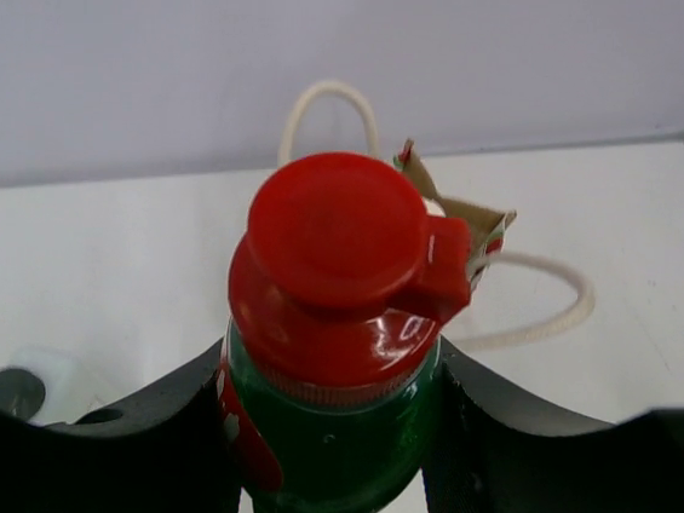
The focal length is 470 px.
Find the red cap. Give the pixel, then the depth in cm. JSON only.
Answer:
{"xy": [335, 339], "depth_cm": 7.0}

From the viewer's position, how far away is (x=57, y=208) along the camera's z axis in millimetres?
569

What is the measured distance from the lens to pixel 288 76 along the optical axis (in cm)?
53.5

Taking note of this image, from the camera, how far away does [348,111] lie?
591 mm

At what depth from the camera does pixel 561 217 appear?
2.015 feet

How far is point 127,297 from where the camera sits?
510 mm

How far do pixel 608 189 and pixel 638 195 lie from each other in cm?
4.1

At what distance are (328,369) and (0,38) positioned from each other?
541 mm

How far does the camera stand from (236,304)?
7.3 cm

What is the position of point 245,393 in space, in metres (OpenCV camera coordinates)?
(-0.017, 0.025, 0.084)

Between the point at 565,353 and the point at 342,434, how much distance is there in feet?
1.634

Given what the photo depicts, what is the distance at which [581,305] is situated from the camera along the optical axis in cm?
53.9

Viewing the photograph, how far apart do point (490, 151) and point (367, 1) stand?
0.965ft

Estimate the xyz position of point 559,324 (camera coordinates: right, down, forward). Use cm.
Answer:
(24.3, 7.6, 52.4)

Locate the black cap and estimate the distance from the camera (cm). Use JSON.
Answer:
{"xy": [34, 382], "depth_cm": 28.2}

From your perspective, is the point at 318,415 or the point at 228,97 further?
the point at 228,97

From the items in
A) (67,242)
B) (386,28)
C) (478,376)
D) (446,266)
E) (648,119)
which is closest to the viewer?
(446,266)

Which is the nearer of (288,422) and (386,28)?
(288,422)

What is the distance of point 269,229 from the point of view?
0.071m
